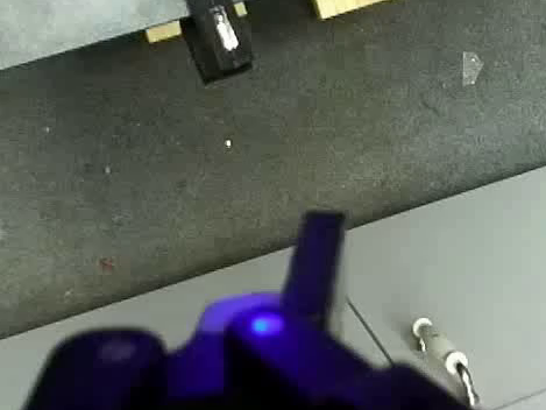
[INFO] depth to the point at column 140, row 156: 165 cm.
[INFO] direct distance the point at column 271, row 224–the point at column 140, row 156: 28 cm.
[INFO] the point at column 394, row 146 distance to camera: 169 cm.
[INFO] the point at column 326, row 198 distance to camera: 170 cm.
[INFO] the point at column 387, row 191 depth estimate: 170 cm.
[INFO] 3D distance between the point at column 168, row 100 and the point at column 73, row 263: 35 cm.
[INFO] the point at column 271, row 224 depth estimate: 170 cm.
